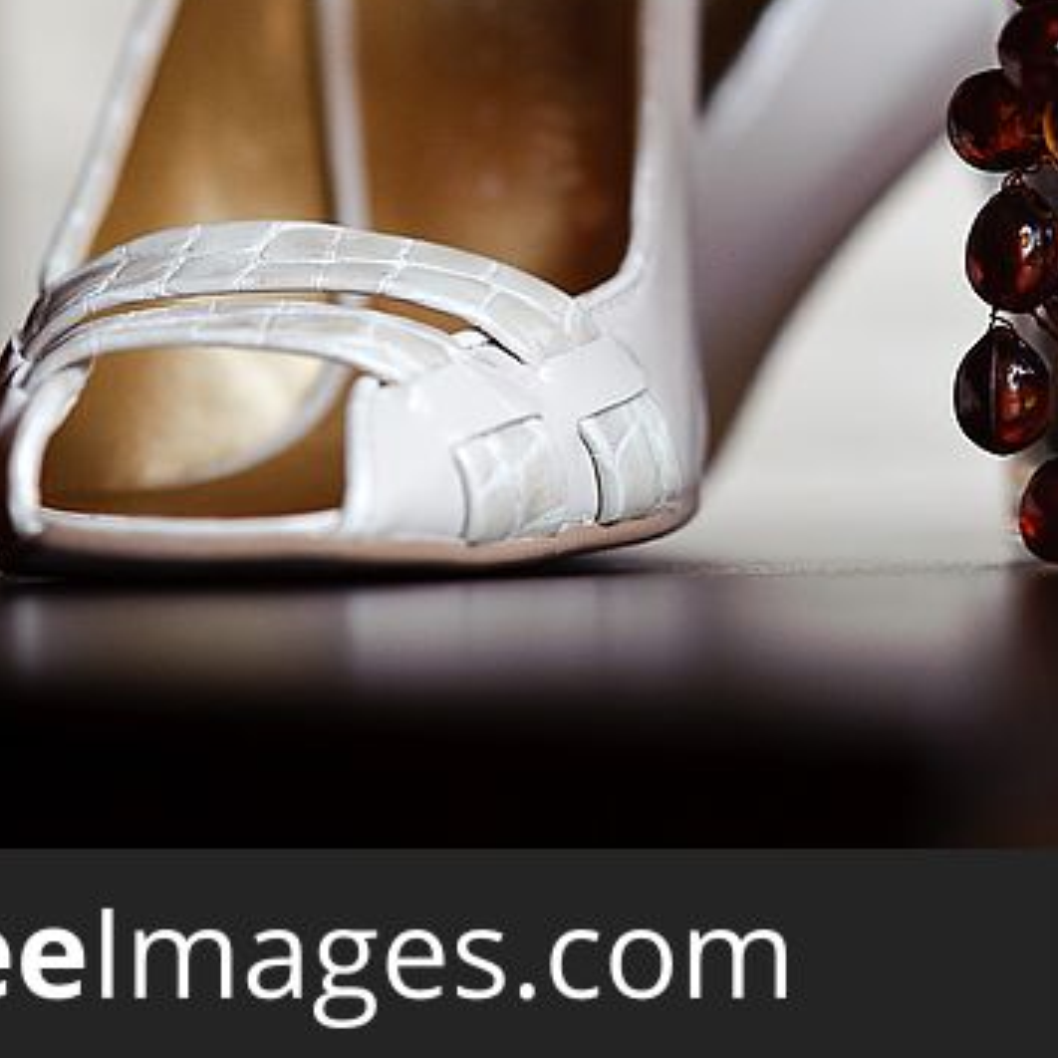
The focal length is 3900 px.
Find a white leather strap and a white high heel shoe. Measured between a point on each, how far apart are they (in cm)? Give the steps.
White leather strap: at (416, 401), depth ≈ 41.8 cm
White high heel shoe: at (396, 115), depth ≈ 61.2 cm
Offset in the image plane ≈ 3.5 cm
Depth offset = 61.2 − 41.8 = 19.4 cm
Total distance = √(offset in the image plane² + depth offset²) = √(3.5² + 19.4²) = 19.7 cm
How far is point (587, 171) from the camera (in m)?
0.600
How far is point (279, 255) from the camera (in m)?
0.435
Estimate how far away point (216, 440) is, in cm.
53.8
